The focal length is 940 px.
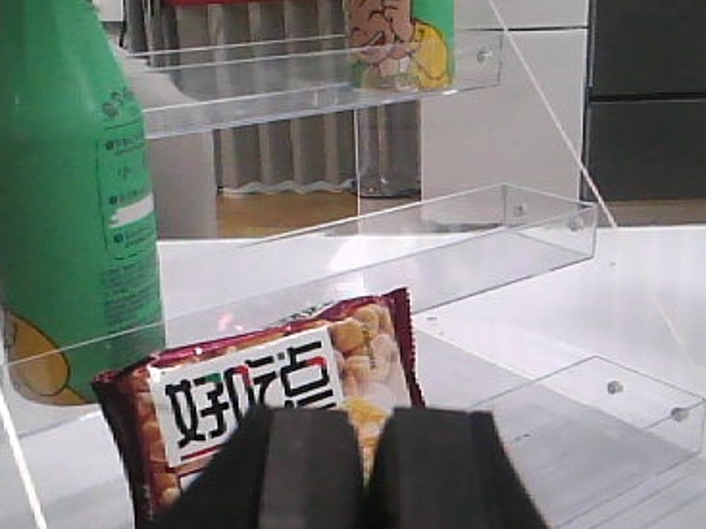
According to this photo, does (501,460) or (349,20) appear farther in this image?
(349,20)

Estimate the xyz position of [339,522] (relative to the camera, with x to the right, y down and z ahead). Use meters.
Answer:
(-0.001, 0.025, 0.092)

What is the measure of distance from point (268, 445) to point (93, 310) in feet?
0.940

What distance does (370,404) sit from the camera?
401 millimetres

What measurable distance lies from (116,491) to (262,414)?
1.411 feet

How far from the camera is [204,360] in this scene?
0.364 metres

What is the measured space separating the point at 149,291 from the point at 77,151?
0.068 metres

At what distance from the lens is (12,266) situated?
371mm

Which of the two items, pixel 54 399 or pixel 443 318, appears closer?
pixel 54 399

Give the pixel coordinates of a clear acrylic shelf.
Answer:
(235, 93)

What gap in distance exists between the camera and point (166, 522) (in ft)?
0.292

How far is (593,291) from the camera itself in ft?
2.540

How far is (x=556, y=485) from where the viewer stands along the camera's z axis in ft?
1.638

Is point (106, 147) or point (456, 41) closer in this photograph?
point (106, 147)

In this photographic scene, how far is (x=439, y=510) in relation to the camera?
0.091 meters

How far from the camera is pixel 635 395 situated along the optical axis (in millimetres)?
591

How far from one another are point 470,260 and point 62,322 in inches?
8.70

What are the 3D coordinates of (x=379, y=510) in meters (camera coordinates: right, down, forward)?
(0.003, 0.024, 0.094)
